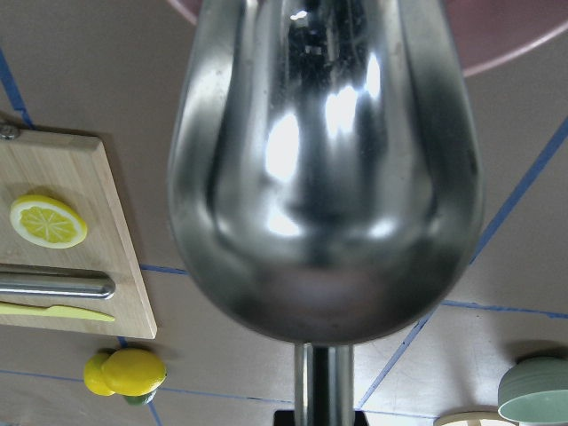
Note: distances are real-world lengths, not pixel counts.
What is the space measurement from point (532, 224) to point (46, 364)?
0.75 m

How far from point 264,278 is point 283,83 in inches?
1.76

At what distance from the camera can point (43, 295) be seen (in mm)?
434

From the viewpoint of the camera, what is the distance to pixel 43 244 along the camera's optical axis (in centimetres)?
37.2

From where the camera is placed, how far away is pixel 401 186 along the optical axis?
0.09 m

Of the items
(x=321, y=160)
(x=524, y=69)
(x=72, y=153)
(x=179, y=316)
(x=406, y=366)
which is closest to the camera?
(x=321, y=160)

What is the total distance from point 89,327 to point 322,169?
0.55 meters

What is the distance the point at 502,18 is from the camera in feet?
0.53

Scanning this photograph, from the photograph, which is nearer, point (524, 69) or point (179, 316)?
point (524, 69)

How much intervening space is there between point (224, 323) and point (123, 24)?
390mm

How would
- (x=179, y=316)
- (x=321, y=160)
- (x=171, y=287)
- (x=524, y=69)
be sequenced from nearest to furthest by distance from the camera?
(x=321, y=160)
(x=524, y=69)
(x=171, y=287)
(x=179, y=316)

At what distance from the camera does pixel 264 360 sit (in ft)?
2.05

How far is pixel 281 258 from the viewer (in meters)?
0.09

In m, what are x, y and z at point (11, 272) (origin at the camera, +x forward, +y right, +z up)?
(0.438, -0.293, -0.065)

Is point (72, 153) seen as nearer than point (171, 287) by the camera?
Yes

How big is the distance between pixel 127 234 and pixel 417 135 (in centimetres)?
36.3

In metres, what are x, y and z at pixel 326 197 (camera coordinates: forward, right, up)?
(0.091, 0.009, 0.003)

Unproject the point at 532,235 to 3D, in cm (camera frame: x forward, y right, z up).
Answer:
(37.3, 22.5, -2.2)

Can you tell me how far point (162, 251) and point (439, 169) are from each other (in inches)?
14.78

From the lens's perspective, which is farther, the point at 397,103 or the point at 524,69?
the point at 524,69

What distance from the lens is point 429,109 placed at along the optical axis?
0.10 metres

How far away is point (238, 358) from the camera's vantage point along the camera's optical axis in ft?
2.05

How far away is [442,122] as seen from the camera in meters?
0.10
